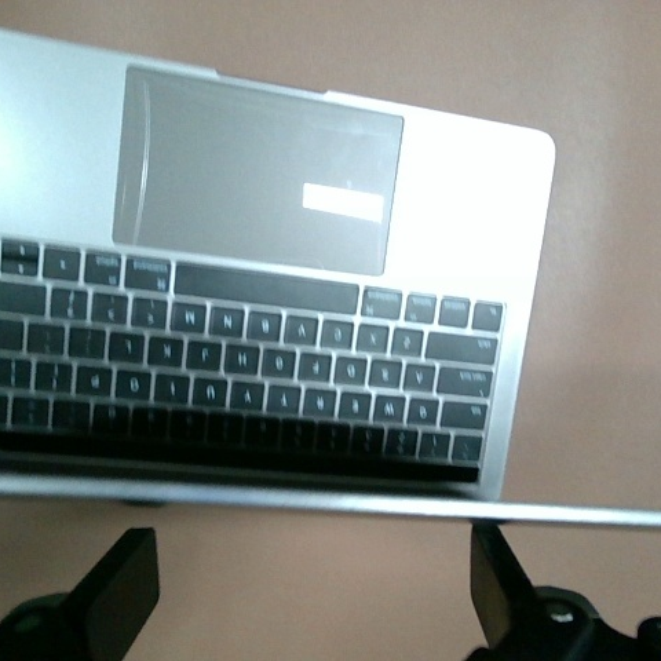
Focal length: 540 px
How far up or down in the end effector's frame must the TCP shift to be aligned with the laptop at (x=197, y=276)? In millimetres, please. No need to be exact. 83 millimetres up.
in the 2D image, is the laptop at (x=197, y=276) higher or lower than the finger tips Higher.
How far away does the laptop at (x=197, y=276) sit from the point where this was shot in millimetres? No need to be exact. 263 millimetres.
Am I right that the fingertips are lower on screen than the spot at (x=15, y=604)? No.
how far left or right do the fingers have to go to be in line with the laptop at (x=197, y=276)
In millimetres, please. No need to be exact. 65 millimetres left.
